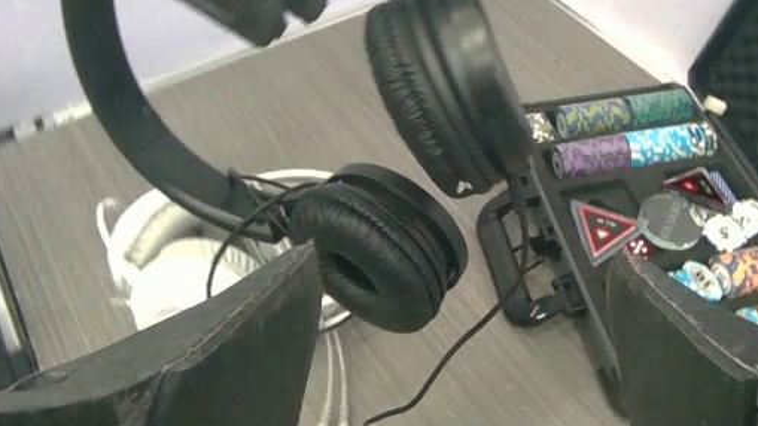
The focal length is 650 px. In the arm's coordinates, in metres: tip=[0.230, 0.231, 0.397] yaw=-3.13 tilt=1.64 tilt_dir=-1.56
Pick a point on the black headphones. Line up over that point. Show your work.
Black headphones: pixel (383, 231)
Going straight down, the gripper lands: below the picture
Gap right in the picture ≈ -0.025 m
Gap up in the picture ≈ 0.051 m
Picture right, in the arm's axes = (cos(yaw), sin(yaw)) = (cos(-3.13), sin(-3.13)) = (-1.000, -0.012)
Picture up, in the arm's axes = (-sin(yaw), cos(yaw)) = (0.012, -1.000)
Move = gap right × picture right + gap up × picture up = -0.025 × (-1.000, -0.012) + 0.051 × (0.012, -1.000) = (0.026, -0.051) m
Target = tip + move = (0.230, 0.231) + (0.026, -0.051) = (0.256, 0.180) m
Length of the move = √(0.026² + (-0.051)²) = 0.057 m
Lined up before moving (within 0.02 m)? 0.057 ≥ 0.02, so no
